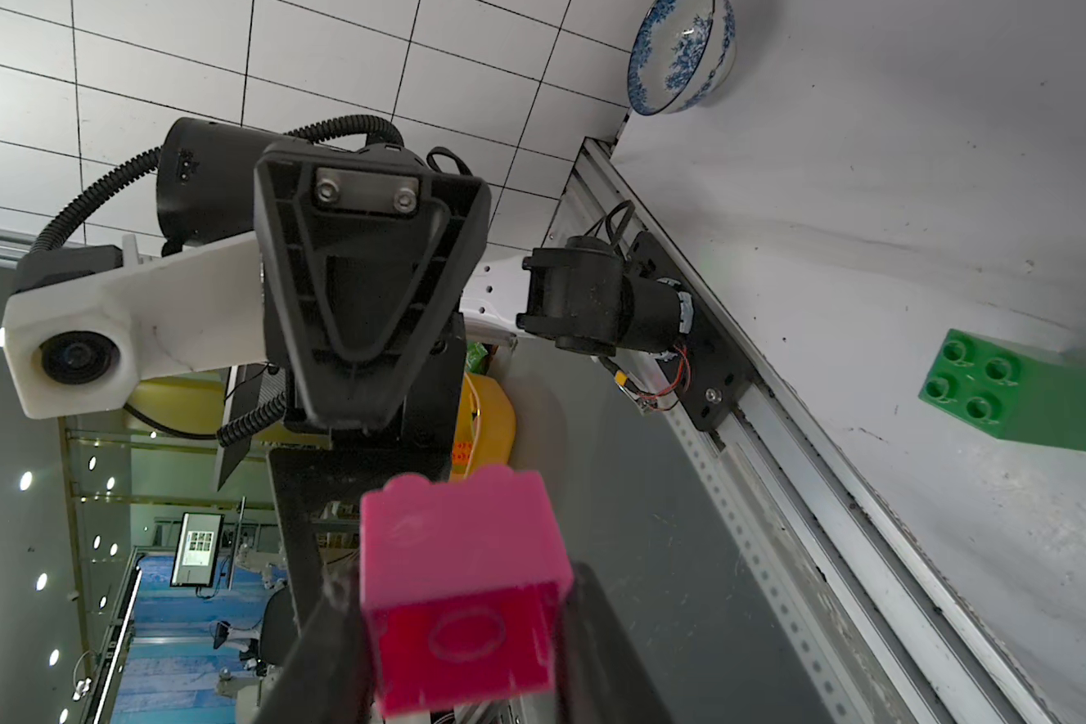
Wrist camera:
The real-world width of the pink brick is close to 1.2 inches.
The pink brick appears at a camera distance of 3.0 inches.
